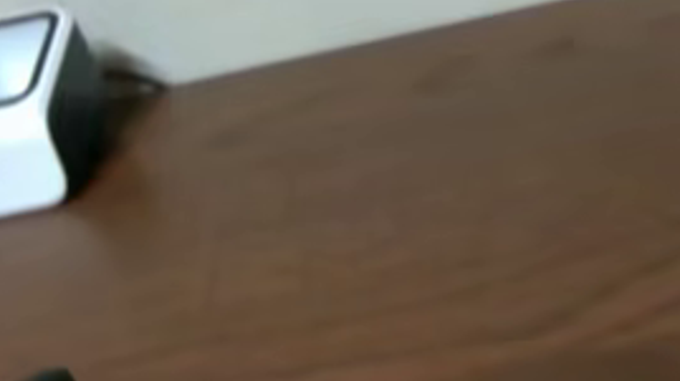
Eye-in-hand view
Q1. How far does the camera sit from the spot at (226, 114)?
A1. Around 573 mm.

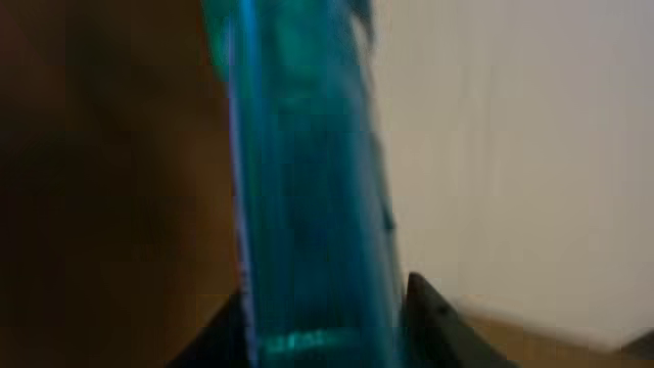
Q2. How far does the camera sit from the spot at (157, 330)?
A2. Around 196 mm.

